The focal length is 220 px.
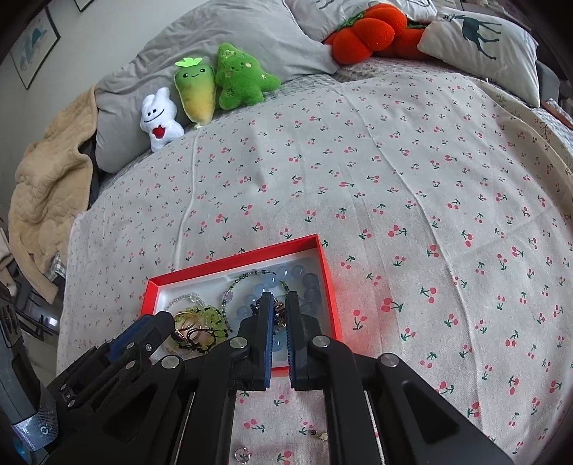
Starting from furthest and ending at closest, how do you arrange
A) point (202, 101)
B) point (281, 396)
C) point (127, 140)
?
point (127, 140), point (202, 101), point (281, 396)

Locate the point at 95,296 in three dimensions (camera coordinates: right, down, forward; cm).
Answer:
(-36.9, 11.9, 29.7)

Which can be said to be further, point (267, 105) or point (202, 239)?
point (267, 105)

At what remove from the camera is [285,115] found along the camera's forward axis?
13.76 inches

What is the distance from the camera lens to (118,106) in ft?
1.728

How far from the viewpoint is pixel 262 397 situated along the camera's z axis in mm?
148

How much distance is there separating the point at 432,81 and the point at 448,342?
0.434 m

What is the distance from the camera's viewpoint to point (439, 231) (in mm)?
180

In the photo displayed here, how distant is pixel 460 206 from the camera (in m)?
0.185

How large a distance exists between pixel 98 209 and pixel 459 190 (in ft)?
2.468

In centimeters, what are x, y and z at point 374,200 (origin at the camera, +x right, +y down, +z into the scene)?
(9.4, -3.5, 22.3)

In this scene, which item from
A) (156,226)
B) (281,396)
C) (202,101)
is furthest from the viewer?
(202,101)

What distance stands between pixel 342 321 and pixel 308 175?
0.628 feet

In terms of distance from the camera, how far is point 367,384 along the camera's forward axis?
62mm

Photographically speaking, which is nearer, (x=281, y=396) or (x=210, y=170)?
(x=281, y=396)

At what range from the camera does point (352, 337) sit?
15.8 centimetres

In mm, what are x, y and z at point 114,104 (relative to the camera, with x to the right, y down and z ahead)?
(-625, -486, 530)

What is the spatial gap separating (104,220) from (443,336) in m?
0.668

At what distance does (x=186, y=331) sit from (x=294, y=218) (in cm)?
15.9

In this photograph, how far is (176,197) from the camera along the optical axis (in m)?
0.360

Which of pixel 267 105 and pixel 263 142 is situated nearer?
pixel 263 142

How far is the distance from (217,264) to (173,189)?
0.848 ft

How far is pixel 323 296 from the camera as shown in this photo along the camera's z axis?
14.6cm
